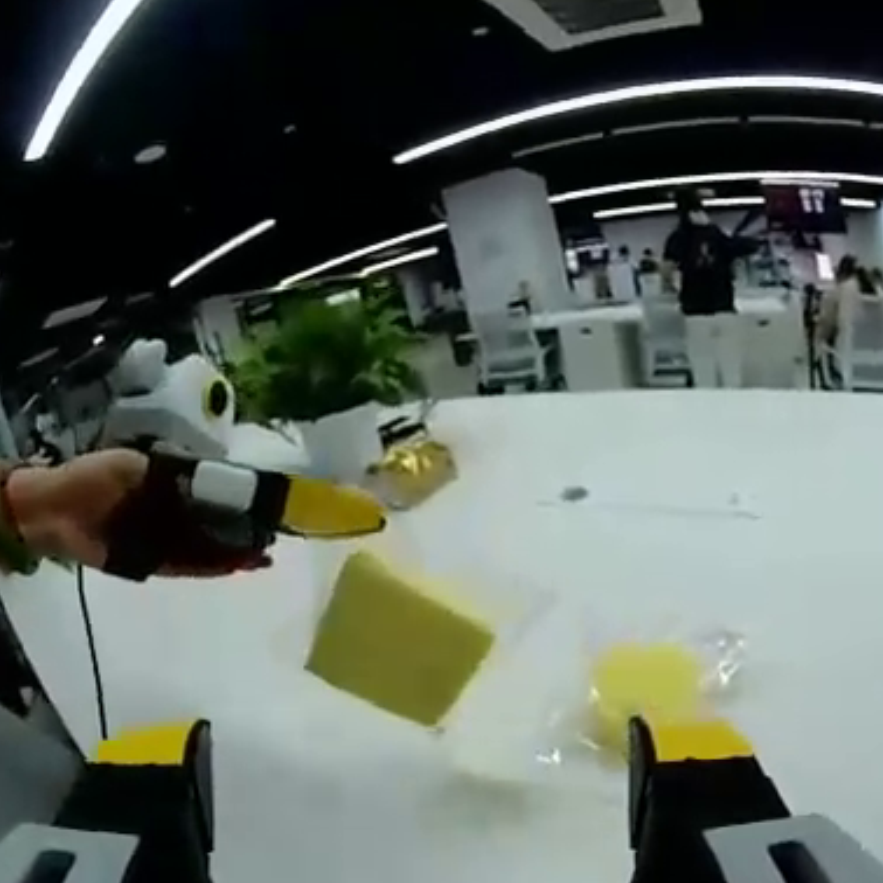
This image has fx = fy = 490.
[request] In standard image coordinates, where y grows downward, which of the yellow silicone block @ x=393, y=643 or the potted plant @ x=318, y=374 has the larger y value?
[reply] The yellow silicone block
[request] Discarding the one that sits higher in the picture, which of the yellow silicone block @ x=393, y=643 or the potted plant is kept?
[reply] The yellow silicone block
